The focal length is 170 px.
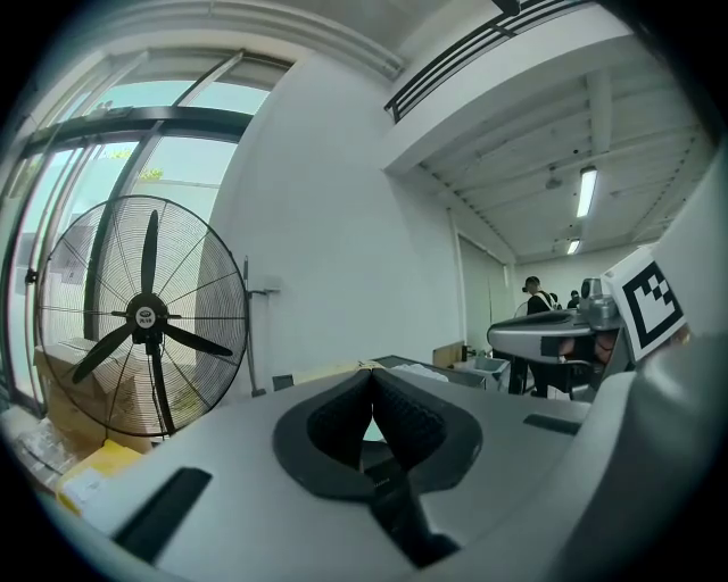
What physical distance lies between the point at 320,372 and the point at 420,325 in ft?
3.54

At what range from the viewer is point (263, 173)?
0.79 m

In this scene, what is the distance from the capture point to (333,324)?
3.185 feet

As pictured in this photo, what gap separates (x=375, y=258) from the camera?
1.20m

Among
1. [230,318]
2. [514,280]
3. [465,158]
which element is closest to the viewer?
[230,318]

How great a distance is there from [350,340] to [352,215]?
0.83m

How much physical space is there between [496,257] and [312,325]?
4.47 metres

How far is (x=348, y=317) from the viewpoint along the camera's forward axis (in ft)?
3.38

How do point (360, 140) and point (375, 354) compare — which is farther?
point (360, 140)

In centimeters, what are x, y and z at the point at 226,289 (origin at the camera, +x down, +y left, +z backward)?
(0.0, 54.8, -57.0)

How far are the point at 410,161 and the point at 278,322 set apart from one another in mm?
1608

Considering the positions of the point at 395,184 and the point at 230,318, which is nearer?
the point at 230,318

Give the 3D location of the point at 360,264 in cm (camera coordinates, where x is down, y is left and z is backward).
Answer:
(-16.6, 3.9, -111.7)

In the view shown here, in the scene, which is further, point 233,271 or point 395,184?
point 395,184

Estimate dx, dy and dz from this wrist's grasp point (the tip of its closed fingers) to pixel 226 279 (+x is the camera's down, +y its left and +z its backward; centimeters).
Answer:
(-9.4, 55.6, -46.0)

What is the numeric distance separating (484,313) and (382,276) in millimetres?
2597

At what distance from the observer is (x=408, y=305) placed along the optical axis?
1.36 metres

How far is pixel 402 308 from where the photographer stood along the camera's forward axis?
4.296 feet

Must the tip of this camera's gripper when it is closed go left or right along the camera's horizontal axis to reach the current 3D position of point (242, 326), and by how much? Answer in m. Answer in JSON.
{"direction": "left", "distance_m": 0.503}

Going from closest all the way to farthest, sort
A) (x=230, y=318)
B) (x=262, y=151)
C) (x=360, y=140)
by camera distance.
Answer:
(x=230, y=318) < (x=262, y=151) < (x=360, y=140)

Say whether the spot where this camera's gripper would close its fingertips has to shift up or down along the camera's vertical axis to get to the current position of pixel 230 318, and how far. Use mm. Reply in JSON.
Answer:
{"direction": "down", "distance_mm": 62}

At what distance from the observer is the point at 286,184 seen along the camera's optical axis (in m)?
0.86

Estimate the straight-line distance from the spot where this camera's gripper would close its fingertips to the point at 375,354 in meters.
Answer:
1.08

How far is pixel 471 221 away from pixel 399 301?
7.123ft

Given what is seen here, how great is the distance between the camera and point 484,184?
5.720ft

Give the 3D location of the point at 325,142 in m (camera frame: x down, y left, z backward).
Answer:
(-1.106, 0.300, -1.041)

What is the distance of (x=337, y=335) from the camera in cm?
97.4
